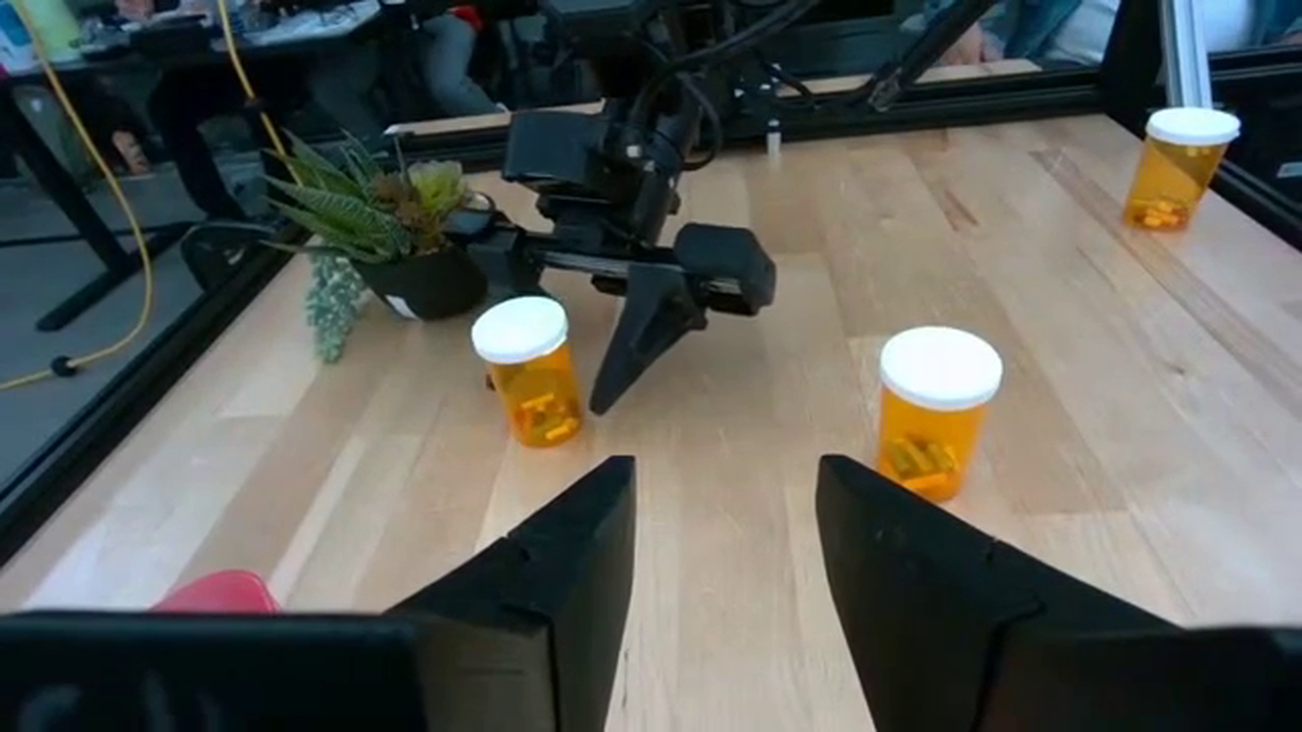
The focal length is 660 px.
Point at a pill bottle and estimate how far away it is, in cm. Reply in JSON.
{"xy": [521, 328], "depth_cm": 31.1}
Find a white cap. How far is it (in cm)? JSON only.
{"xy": [942, 367], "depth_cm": 25.6}
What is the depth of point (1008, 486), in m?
0.287
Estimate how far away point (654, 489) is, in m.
0.310
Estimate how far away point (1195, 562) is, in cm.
25.0
